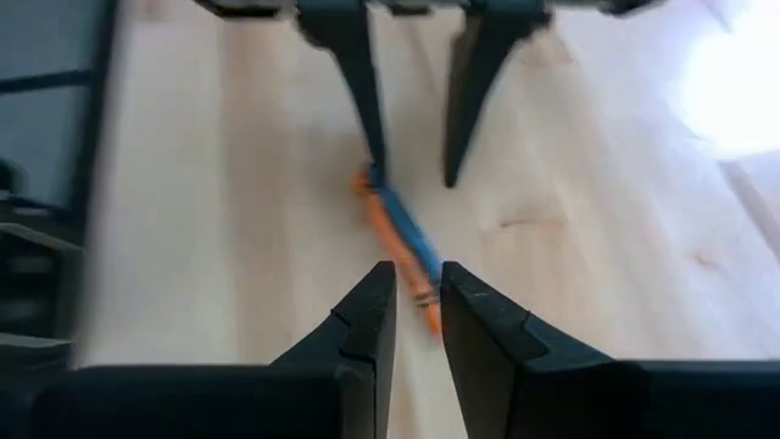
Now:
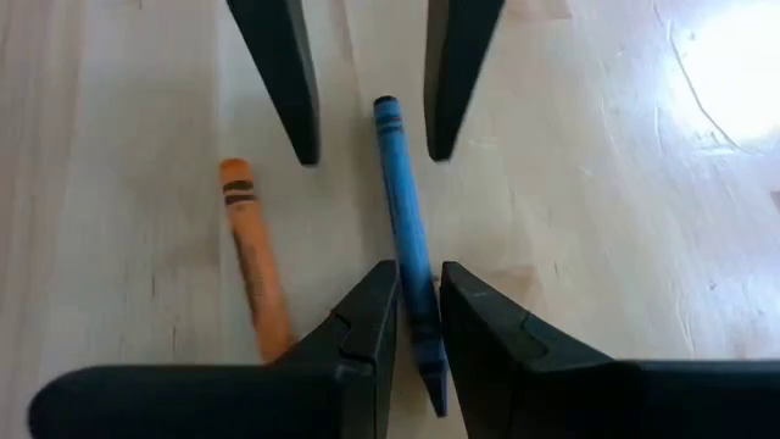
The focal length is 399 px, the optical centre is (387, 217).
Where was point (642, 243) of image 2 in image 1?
[631, 198]
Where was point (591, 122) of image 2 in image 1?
[592, 128]
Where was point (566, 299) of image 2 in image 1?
[584, 233]
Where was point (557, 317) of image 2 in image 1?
[580, 244]
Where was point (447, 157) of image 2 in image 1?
moved
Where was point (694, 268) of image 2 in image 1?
[666, 211]
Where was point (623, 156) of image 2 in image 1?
[615, 147]
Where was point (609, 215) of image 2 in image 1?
[608, 183]
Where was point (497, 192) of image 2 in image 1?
[536, 175]
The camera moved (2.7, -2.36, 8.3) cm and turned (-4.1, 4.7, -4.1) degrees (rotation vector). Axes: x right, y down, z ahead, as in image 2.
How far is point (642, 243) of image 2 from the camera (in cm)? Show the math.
Same point in image 1: (631, 198)
Lens distortion: small
Corrected for the turn = (631, 198) rotated by (4.1, -4.7, 4.1) degrees = (591, 186)
Disparity in y = 186 - 243 = -57 px
Pixels from centre = 186 - 217 = -31 px
Depth = (focal length * move down - pixels from centre * move ahead) / disparity = (399 * (-2.36) - (-31) * 8.3) / (-57) = (-941.64 - (-257.3)) / (-57) = -684.34 / (-57) = 12.0 cm
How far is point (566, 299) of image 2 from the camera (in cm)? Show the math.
Same point in image 1: (584, 233)
Lens distortion: small
Corrected for the turn = (584, 233) rotated by (4.1, -4.7, 4.1) degrees = (544, 217)
Disparity in y = 217 - 299 = -82 px
Pixels from centre = 217 - 217 = 0 px
Depth = (focal length * move down - pixels from centre * move ahead) / disparity = (399 * (-2.36) - 0 * 8.3) / (-82) = (-941.64 - 0) / (-82) = -941.64 / (-82) = 11.5 cm
